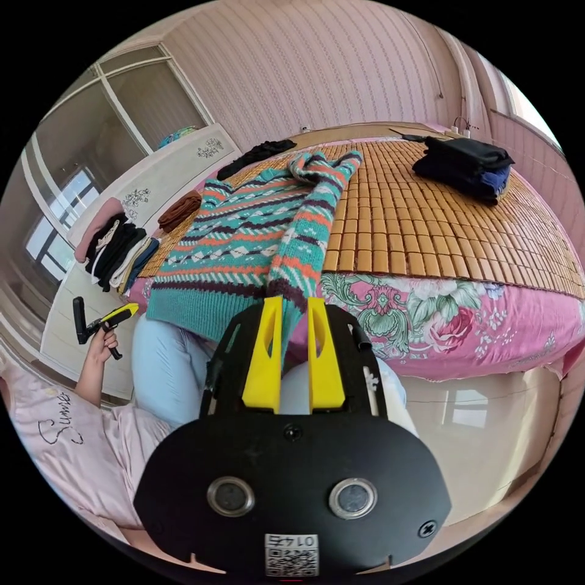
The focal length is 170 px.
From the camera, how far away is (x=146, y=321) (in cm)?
42.0

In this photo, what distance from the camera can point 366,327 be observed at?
0.696 ft

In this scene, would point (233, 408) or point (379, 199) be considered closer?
point (233, 408)

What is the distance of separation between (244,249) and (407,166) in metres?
0.551

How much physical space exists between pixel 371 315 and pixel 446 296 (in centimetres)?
11.2

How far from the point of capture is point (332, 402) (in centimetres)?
5.6

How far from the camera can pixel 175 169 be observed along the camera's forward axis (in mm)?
1110

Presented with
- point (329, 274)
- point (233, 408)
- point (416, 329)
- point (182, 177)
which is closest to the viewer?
point (233, 408)

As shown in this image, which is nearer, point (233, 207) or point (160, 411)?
point (160, 411)

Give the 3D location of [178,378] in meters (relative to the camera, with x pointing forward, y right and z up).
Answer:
(0.403, -0.340, -0.251)

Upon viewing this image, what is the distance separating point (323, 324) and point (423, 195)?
40.9 cm

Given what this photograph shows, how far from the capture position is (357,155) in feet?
1.383

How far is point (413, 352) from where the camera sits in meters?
0.188

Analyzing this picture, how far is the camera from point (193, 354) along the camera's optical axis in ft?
1.680

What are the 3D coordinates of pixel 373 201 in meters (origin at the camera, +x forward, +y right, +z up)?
(0.314, 0.171, 0.196)

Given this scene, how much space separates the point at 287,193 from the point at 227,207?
23.9cm

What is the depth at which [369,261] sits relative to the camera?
240 millimetres

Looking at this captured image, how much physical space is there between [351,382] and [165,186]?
1794 millimetres

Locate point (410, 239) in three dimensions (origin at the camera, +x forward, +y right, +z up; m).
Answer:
(0.234, 0.192, 0.088)

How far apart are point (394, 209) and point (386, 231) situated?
0.240 ft

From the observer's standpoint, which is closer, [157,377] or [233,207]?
[157,377]

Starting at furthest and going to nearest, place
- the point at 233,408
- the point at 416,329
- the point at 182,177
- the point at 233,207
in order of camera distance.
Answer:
the point at 182,177 → the point at 233,207 → the point at 416,329 → the point at 233,408

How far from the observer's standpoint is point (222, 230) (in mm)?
434
